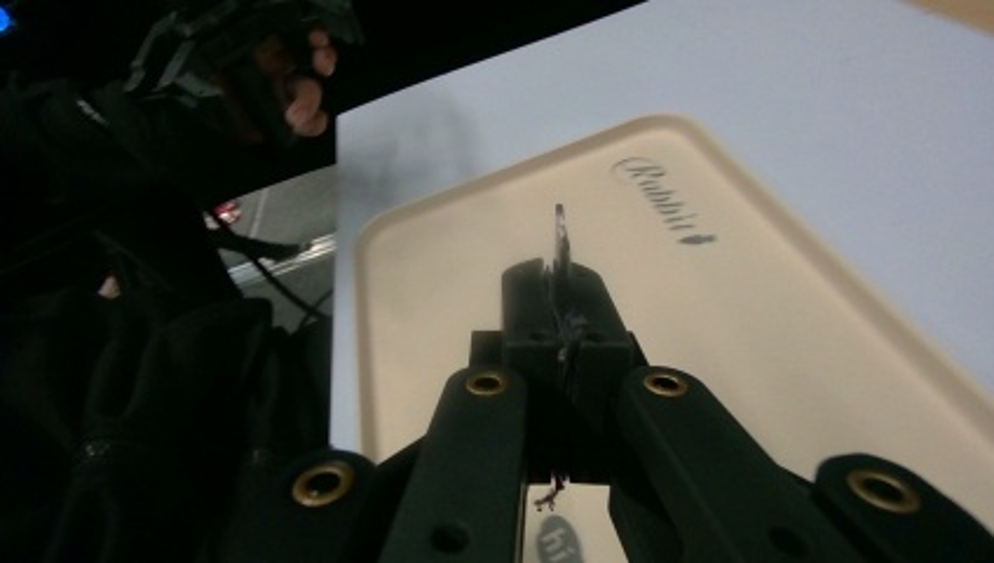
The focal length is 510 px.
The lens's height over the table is 23.6 centimeters.
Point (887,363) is 0.0 centimeters above the table.
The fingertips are 14.8 centimeters off the table.
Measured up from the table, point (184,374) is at 2.0 centimeters.
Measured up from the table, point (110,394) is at 3.9 centimeters.
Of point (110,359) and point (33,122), point (33,122) is higher.
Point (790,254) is 0.0 centimeters above the table.
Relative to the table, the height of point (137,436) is 3.9 centimeters.
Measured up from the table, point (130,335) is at 3.0 centimeters.
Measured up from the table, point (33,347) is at 6.0 centimeters.
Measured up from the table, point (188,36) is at 16.2 centimeters.
